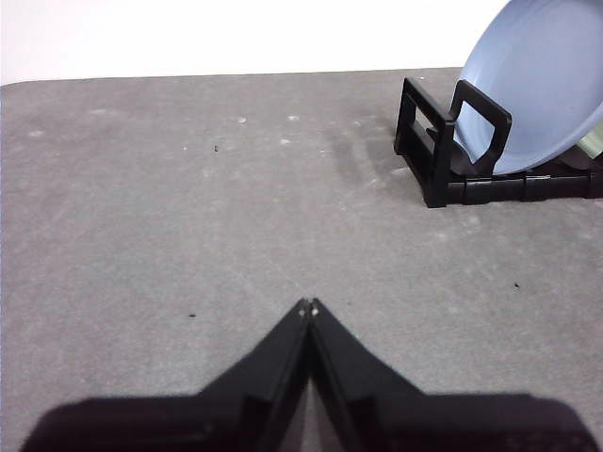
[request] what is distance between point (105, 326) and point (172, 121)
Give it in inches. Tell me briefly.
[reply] The segment joining point (105, 326) and point (172, 121) has a length of 13.0 inches.
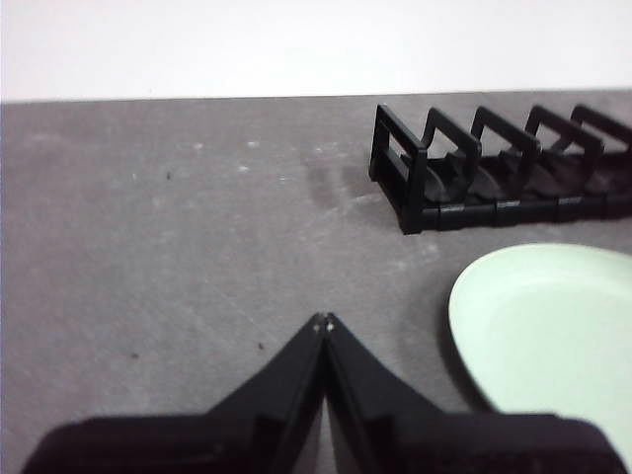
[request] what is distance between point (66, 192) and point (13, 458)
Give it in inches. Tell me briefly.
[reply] The segment joining point (66, 192) and point (13, 458) has a length of 10.8 inches.
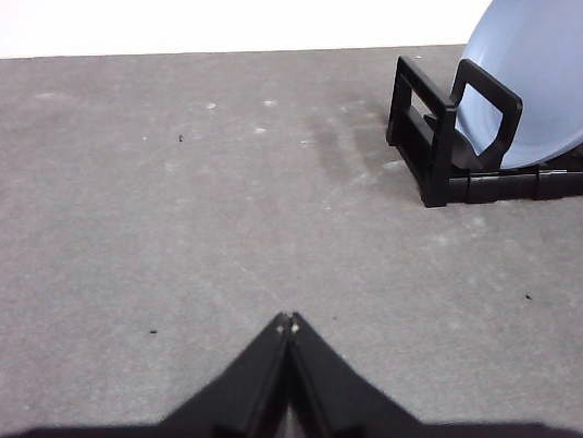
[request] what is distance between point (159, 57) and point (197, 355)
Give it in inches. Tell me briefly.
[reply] The segment joining point (159, 57) and point (197, 355) has a length of 20.4 inches.
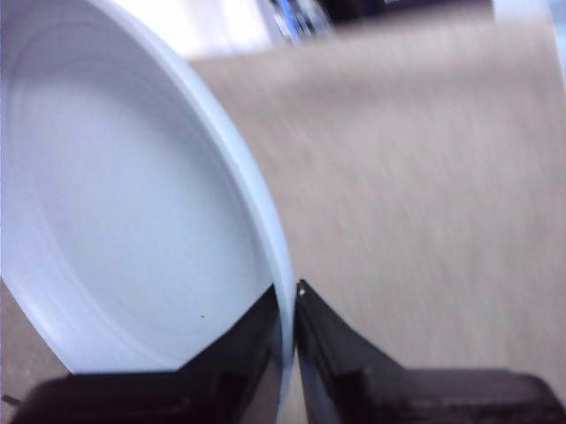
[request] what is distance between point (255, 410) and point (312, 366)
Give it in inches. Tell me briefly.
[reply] The segment joining point (255, 410) and point (312, 366) has a length of 0.7 inches.
